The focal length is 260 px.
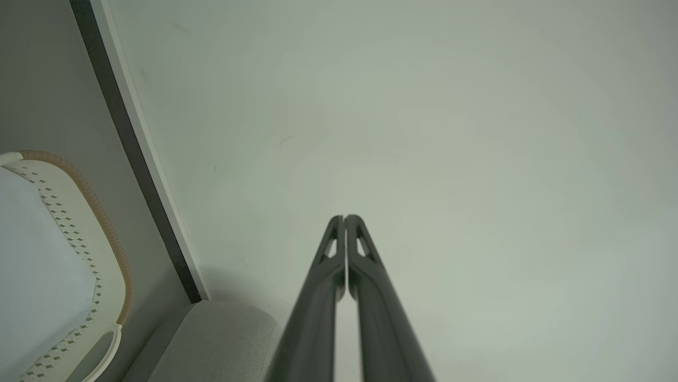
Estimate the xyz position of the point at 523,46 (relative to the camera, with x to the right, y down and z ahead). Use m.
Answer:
(0.336, -0.286, 0.461)

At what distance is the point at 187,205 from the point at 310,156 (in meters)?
0.354

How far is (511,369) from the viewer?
1.007 m

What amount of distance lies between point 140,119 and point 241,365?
57.6cm

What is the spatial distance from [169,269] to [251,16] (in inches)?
27.34

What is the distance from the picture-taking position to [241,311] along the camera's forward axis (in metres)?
0.680

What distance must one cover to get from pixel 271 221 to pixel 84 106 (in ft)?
1.460

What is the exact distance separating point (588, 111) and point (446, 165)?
0.973 feet

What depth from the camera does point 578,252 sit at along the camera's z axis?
69.3 cm

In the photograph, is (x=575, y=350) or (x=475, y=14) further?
(x=575, y=350)

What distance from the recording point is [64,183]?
0.332m

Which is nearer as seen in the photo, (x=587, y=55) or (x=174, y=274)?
(x=587, y=55)

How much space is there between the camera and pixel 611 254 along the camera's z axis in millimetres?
689

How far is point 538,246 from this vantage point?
69.2 cm

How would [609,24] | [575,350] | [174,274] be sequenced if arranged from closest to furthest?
[609,24]
[174,274]
[575,350]

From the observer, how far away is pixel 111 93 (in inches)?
20.27

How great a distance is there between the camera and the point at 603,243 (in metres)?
0.672

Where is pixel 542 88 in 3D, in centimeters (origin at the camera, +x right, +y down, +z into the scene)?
(39.8, -22.3, 49.4)

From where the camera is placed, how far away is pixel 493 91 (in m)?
0.503

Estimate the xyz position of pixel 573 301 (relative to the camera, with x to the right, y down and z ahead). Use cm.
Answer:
(73.9, 31.4, 79.0)

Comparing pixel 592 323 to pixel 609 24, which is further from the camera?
pixel 592 323

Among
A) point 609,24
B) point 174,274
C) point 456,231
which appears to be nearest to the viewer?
point 609,24

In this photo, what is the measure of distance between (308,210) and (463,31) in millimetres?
489
